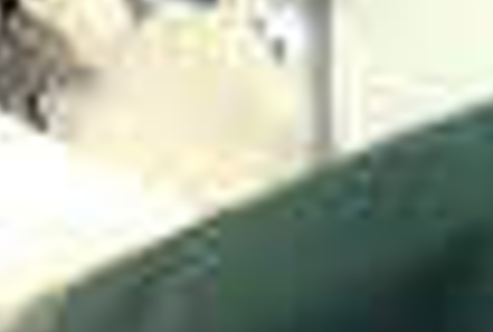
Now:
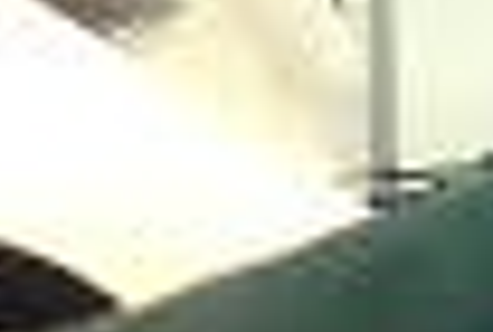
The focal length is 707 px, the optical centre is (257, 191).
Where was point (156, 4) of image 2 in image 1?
[76, 73]
